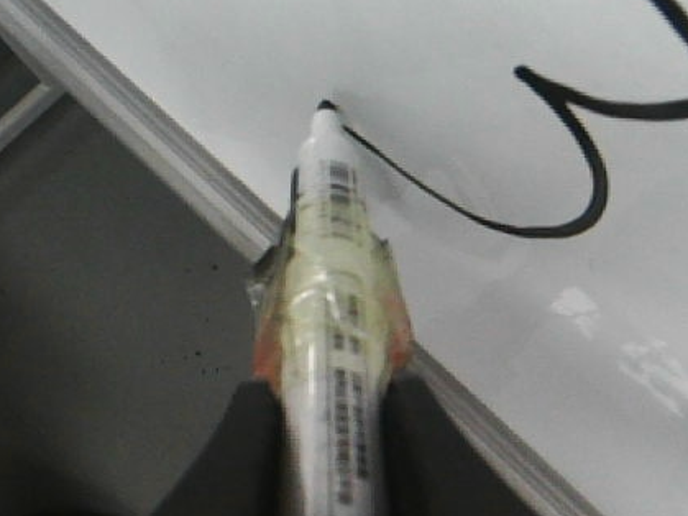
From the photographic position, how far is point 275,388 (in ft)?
0.360

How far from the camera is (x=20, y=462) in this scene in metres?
1.045

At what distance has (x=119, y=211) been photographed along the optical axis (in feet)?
3.654

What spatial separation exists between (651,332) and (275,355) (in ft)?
0.269

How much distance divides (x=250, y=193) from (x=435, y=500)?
14.8cm

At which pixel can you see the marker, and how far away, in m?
[335, 336], 0.117 m

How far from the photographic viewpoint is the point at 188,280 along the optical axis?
3.547 feet

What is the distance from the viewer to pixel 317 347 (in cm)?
11.6

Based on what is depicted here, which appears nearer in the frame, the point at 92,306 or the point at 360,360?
the point at 360,360

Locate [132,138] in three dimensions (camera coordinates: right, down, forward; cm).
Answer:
(-6.3, -3.5, 23.7)

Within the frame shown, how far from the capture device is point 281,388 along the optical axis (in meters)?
0.114

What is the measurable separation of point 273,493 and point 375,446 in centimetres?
1.6

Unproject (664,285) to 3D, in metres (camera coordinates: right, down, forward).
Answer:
(0.060, 0.005, 0.154)

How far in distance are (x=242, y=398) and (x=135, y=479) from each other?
984mm

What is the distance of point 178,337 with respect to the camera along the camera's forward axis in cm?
106.4

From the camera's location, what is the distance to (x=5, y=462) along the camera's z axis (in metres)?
1.047

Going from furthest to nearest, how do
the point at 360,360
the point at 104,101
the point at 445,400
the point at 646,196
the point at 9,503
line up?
1. the point at 9,503
2. the point at 104,101
3. the point at 445,400
4. the point at 646,196
5. the point at 360,360

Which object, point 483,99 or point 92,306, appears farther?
point 92,306
